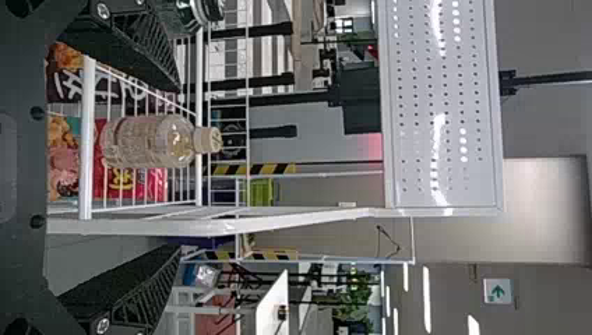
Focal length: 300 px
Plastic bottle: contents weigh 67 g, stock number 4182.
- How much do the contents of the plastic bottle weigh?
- 67 g
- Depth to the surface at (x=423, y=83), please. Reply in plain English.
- In camera coordinates, the surface at (x=423, y=83) has a depth of 0.52 m.
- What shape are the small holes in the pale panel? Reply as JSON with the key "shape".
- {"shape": "round"}
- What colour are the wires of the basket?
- White
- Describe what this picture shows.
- A sideways view from a gripper shows a clear plastic bottle and colourful snack packets in a wire basket, with a perforated panel and an indoor space beyond.
